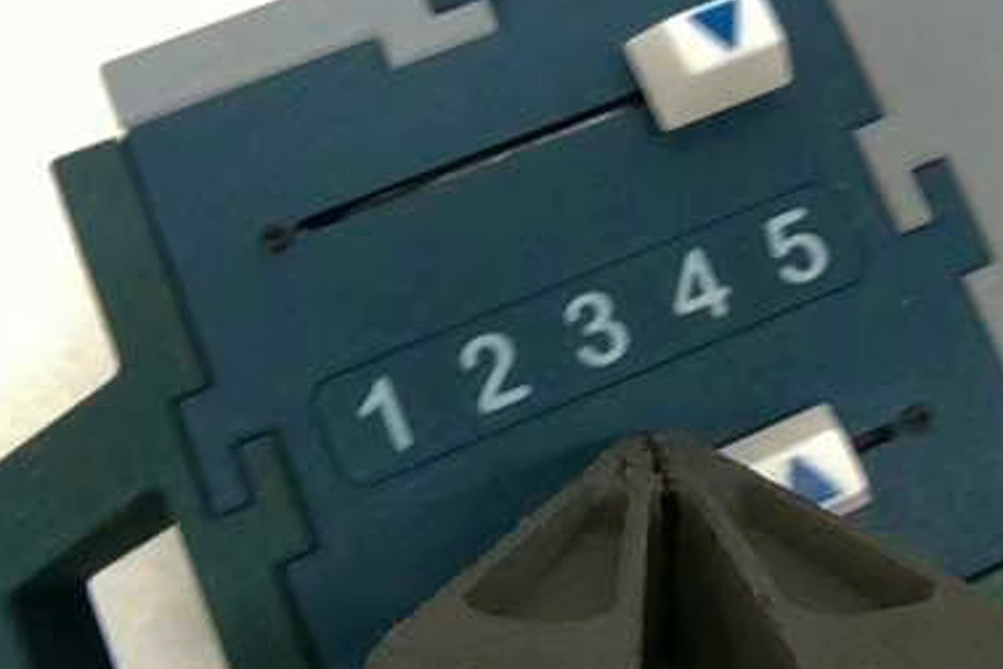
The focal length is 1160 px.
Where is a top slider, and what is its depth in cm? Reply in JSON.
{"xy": [712, 59], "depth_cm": 14.7}
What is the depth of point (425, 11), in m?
0.161
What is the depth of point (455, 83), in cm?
16.0
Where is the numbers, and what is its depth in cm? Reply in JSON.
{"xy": [593, 333], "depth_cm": 15.4}
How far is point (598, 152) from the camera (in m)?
0.159
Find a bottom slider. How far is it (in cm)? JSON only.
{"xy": [818, 468], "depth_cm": 14.5}
